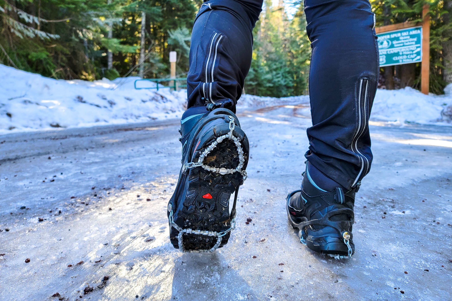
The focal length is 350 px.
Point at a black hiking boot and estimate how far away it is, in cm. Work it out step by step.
Location: (207, 181)
Opposite edges: (194, 250), (220, 108)
Size in the image = √((220 - 194)² + (250 - 108)²) = 144 px
True size ≈ 25.4 cm
Distance from the camera = focal length × true size / size in the image = 350 × 25.4 / 144 = 61.7 cm
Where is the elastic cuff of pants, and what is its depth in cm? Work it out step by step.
Location: (329, 171)
Opposite edges: (306, 156), (351, 187)
Size in the image = √((351 - 306)² + (187 - 156)²) = 55 px
True size ≈ 11.0 cm
Distance from the camera = focal length × true size / size in the image = 350 × 11.0 / 55 = 70.0 cm
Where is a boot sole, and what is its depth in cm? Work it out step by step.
Location: (209, 197)
Opposite edges: (191, 251), (228, 124)
Size in the image = √((228 - 191)² + (251 - 124)²) = 132 px
True size ≈ 23.2 cm
Distance from the camera = focal length × true size / size in the image = 350 × 23.2 / 132 = 61.5 cm
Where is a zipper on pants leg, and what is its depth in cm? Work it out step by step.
Location: (361, 128)
Opposite edges: (358, 184), (363, 77)
Size in the image = √((363 - 358)² + (184 - 77)²) = 107 px
True size ≈ 20.5 cm
Distance from the camera = focal length × true size / size in the image = 350 × 20.5 / 107 = 67.1 cm
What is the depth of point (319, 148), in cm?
70.9
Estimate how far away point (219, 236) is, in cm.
62.7
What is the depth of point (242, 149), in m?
0.598
